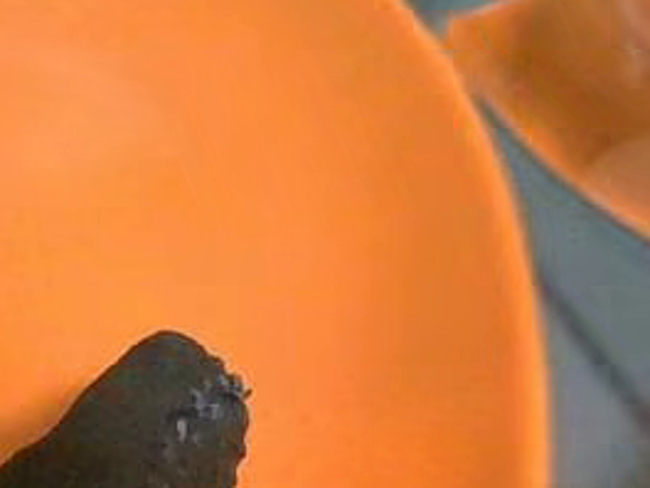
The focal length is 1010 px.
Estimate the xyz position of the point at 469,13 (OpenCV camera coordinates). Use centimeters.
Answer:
(5.7, -9.0, 39.8)

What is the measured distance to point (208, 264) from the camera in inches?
5.41

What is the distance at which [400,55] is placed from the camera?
13.6cm

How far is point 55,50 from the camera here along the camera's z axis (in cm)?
16.8

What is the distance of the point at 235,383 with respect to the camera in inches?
3.82

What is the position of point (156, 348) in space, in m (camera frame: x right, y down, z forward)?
(-0.016, 0.010, 0.097)

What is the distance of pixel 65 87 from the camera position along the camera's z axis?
165 millimetres

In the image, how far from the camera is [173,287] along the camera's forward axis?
0.14 meters

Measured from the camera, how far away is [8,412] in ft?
0.43

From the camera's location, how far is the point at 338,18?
0.14m

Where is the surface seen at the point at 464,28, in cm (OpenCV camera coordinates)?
(5.4, -8.3, 38.8)

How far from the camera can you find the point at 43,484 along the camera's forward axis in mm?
76
